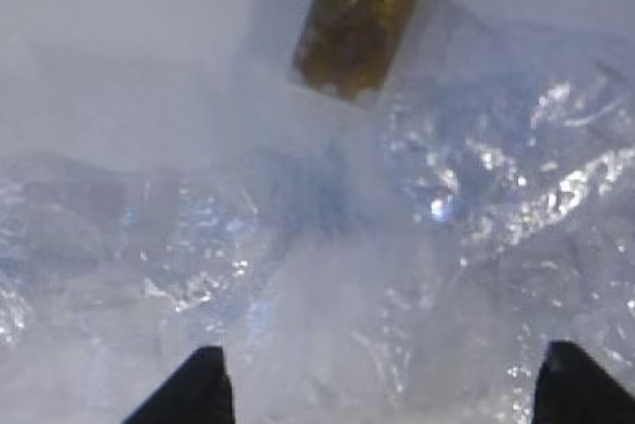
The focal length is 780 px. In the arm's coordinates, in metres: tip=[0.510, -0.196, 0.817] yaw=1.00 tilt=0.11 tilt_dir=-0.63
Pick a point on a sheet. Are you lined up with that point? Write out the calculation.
Sheet: pixel (512, 250)
Spot straight below the gripper: (378, 274)
Error right in the picture ≈ 0.024 m
Error up in the picture ≈ 0.005 m
Picture right, in the arm's axes = (cos(yaw), sin(yaw)) = (cos(1.00), sin(1.00)) = (0.540, 0.841)
Picture up, in the arm's axes = (-sin(yaw), cos(yaw)) = (-0.841, 0.540)
Move = error right * picture right + error up * picture up = 0.024 * (0.540, 0.841) + 0.005 * (-0.841, 0.540) = (0.009, 0.023) m
New position = tip + move = (0.510, -0.196) + (0.009, 0.023) = (0.519, -0.173) m
Length of the move = sqrt(0.009^2 + 0.023^2) = 0.025 m
Lined up (within 0.02 m)? 0.025 >= 0.02, so no
